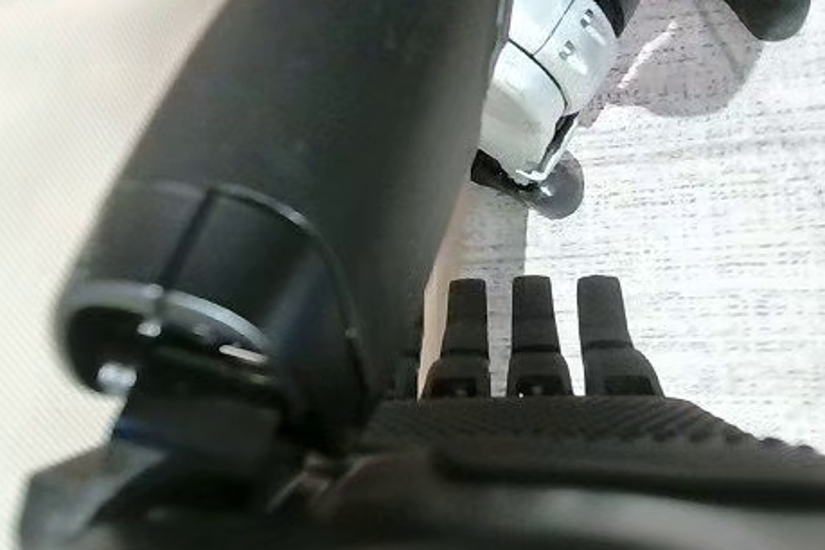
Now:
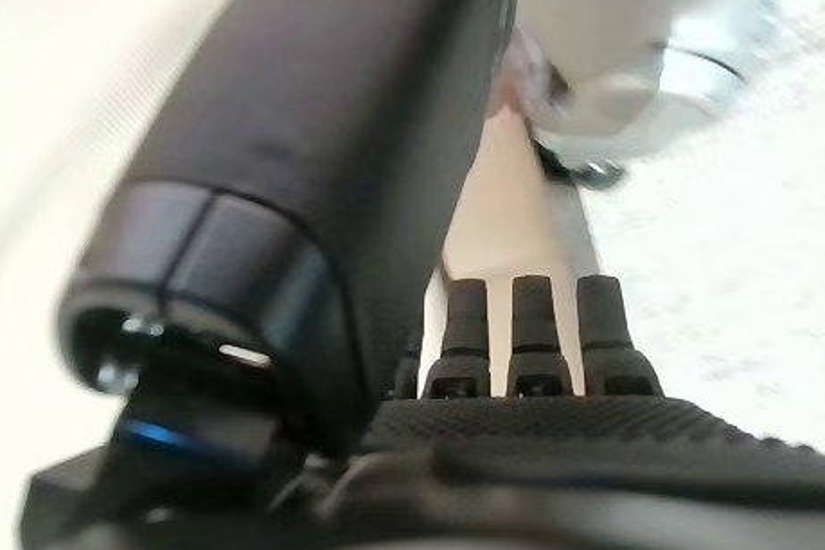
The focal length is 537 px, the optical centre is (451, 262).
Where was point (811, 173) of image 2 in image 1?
[749, 264]
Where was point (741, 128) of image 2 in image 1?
[696, 200]
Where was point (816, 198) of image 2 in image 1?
[747, 289]
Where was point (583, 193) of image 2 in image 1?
[531, 215]
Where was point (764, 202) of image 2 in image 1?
[696, 277]
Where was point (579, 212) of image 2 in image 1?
[521, 232]
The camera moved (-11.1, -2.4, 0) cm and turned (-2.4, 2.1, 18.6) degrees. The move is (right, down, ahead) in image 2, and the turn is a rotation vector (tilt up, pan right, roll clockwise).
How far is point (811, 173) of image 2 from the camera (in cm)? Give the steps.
Match in image 1: (749, 264)
Lens distortion: small
Corrected for the turn = (749, 264) rotated by (2.4, -2.1, -18.6) degrees = (707, 151)
Shift in x = 707 - 811 = -104 px
Pixels from centre = 707 - 451 = 256 px
Depth = (focal length × move right - pixels from centre × move ahead) / shift = (537 × (-11.1) - 256 × 0) / (-104) = (-5960.7 - 0) / (-104) = -5960.7 / (-104) = 57.3 cm
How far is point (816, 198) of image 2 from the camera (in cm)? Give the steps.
Match in image 1: (747, 289)
Lens distortion: small
Corrected for the turn = (747, 289) rotated by (2.4, -2.1, -18.6) degrees = (713, 176)
Shift in x = 713 - 816 = -103 px
Pixels from centre = 713 - 451 = 262 px
Depth = (focal length × move right - pixels from centre × move ahead) / shift = (537 × (-11.1) - 262 × 0) / (-103) = (-5960.7 - 0) / (-103) = -5960.7 / (-103) = 57.9 cm
